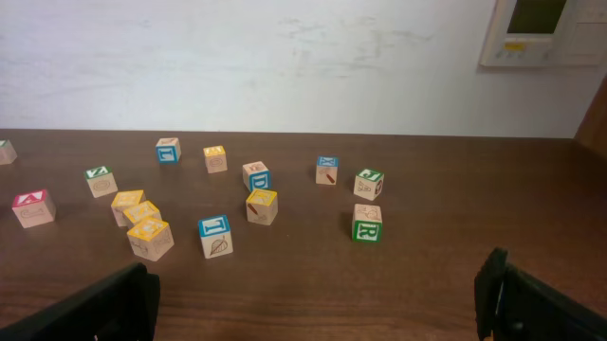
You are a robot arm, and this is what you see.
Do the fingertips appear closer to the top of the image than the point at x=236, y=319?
Yes.
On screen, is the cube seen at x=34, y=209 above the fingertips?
Yes.
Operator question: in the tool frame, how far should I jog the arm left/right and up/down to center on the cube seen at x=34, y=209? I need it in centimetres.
Left: 31.7 centimeters; down: 12.2 centimeters.
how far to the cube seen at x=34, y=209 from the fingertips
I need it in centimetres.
41.3 centimeters.
